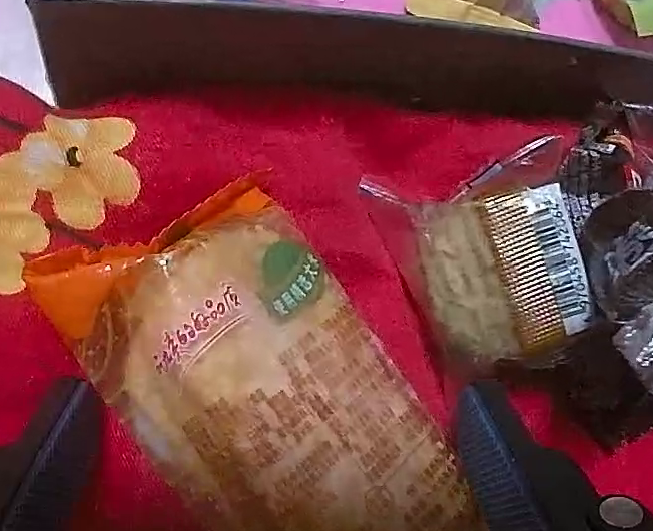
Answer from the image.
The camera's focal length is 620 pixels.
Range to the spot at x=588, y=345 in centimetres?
12.4cm.
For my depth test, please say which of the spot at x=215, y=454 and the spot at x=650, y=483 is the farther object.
The spot at x=650, y=483.
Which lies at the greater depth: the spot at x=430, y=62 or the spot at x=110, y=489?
The spot at x=430, y=62.
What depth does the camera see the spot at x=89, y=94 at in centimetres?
12.3cm.
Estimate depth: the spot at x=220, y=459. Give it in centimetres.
9.7cm.
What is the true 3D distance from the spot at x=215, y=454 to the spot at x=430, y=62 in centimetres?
9.1cm.
